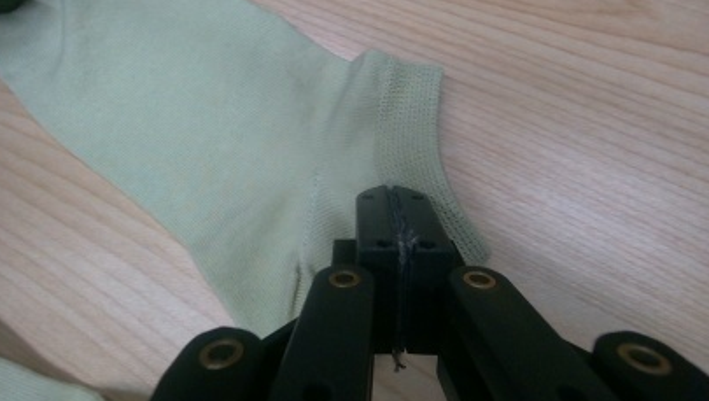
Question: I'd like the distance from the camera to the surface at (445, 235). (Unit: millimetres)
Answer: 79

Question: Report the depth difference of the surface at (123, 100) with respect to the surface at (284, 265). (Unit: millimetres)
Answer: 32

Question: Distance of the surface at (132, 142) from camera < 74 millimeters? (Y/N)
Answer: N

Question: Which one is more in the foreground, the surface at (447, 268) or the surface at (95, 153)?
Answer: surface at (447, 268)

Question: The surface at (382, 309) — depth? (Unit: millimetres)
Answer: 78

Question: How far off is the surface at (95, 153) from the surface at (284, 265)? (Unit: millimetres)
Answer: 83

